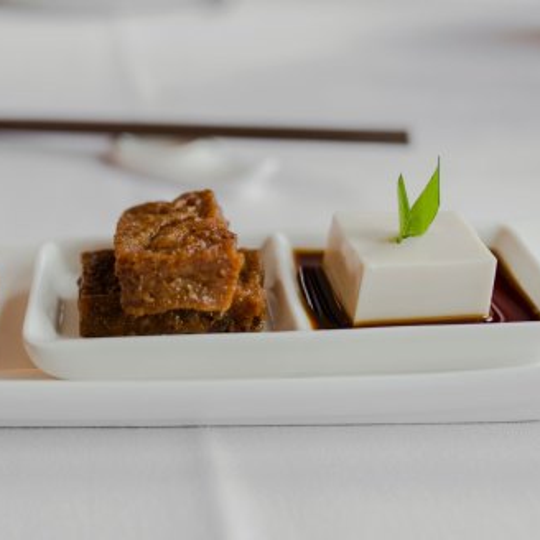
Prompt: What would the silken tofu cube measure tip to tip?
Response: approx. 51 mm

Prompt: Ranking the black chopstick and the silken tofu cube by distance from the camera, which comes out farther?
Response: the black chopstick

